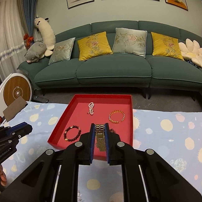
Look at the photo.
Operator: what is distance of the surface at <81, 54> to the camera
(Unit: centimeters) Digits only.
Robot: 109.6
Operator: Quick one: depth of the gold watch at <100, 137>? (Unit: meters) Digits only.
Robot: 0.127
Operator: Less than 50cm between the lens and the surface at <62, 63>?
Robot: nope
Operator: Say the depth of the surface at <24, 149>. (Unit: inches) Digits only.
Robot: 10.0
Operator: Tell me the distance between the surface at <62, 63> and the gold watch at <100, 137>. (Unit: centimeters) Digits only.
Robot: 121.5
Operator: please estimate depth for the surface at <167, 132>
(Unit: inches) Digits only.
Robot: 9.8
